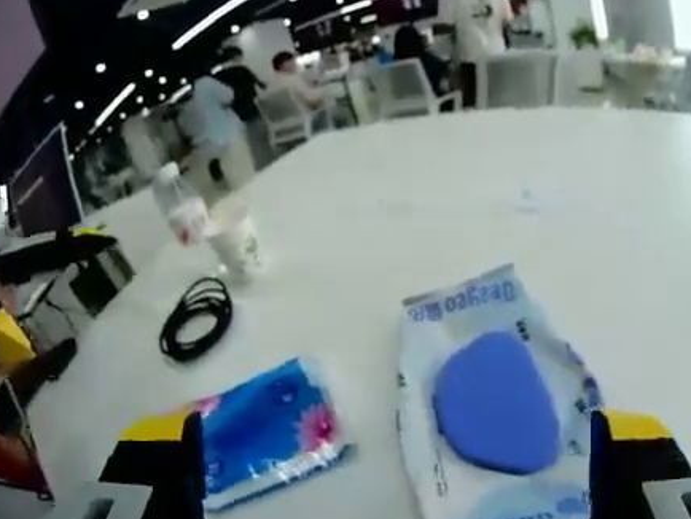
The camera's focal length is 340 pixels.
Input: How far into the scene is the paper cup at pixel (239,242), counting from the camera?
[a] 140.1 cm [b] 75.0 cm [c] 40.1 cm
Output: c
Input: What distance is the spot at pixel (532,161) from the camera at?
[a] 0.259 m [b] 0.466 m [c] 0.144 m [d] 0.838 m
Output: b
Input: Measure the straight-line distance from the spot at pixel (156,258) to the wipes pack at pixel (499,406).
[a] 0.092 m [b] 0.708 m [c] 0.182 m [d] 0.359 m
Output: b
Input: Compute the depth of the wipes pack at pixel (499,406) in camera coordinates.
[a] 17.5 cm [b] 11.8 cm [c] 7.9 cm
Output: a
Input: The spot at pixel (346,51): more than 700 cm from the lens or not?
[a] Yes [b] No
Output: b
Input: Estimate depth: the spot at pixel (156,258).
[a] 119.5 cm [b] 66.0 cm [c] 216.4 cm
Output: b
